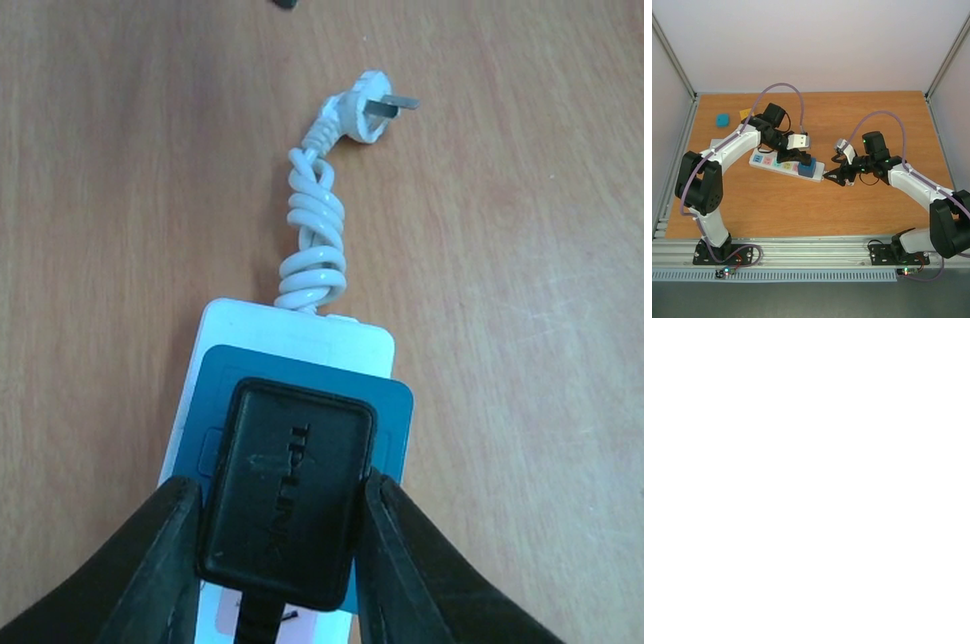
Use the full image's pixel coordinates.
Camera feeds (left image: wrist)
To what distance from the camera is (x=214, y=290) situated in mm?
245

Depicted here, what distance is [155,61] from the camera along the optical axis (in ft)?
0.930

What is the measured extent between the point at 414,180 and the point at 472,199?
0.029 meters

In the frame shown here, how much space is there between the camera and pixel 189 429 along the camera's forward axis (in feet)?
0.449

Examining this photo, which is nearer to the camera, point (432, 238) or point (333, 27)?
point (432, 238)

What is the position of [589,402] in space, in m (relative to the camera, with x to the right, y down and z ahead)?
(0.114, 0.035, 0.235)

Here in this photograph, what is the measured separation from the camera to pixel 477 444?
0.228 meters

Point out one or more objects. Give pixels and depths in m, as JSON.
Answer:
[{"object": "black plug", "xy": [287, 450], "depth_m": 0.091}]

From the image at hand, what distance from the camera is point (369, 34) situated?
0.957ft

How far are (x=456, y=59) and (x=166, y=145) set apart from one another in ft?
0.535

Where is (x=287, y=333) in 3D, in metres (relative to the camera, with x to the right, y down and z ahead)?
(-0.014, 0.004, 0.207)

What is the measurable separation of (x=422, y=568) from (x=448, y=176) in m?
0.232

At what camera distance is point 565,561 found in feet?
0.709

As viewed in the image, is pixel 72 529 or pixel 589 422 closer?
pixel 72 529

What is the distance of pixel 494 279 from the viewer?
0.822ft

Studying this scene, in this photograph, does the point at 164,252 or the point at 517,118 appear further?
the point at 517,118

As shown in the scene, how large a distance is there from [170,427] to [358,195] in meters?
0.142

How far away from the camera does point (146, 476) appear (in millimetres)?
219
